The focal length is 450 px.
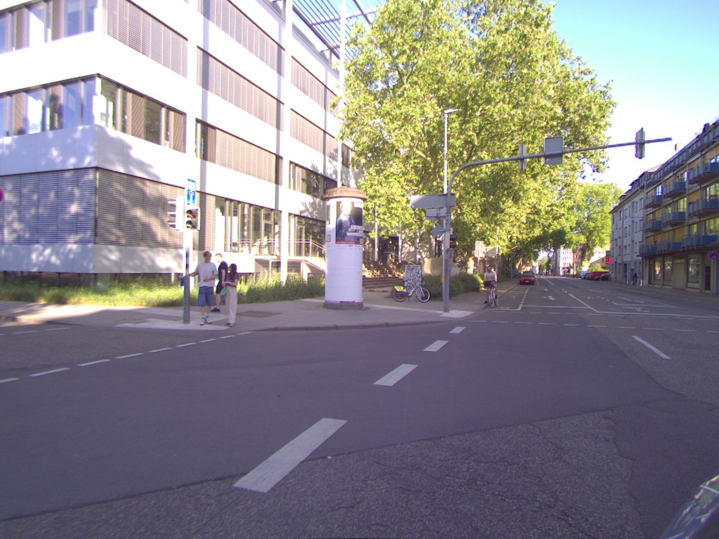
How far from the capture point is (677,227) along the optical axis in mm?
45741

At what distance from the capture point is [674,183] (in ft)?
143

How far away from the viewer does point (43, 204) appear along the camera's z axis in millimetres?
19609

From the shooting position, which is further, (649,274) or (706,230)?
(649,274)

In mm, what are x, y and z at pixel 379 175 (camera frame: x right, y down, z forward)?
(974, -4404, 21646)

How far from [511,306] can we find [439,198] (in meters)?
6.18

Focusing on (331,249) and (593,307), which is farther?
(593,307)

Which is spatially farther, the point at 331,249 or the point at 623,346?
the point at 331,249

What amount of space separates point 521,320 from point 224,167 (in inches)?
750

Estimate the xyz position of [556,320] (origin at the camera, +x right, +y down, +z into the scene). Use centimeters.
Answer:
(608, 150, 1386)

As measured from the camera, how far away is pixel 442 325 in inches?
486

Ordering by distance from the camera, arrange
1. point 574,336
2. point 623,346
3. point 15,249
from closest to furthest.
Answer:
point 623,346 → point 574,336 → point 15,249

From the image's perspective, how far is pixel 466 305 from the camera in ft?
62.3

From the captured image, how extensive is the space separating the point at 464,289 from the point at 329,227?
13.7 m

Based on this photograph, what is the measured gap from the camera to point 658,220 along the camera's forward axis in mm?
49894

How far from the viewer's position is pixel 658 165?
58.7m

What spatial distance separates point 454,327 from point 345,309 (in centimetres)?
458

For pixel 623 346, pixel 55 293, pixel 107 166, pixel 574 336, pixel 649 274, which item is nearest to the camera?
pixel 623 346

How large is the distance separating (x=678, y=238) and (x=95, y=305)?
51705 millimetres

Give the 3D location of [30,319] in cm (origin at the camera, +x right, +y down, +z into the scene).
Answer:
(-863, 126, 1165)

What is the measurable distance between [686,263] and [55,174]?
5114 cm

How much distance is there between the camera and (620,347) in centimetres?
878

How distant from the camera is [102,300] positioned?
46.9 ft
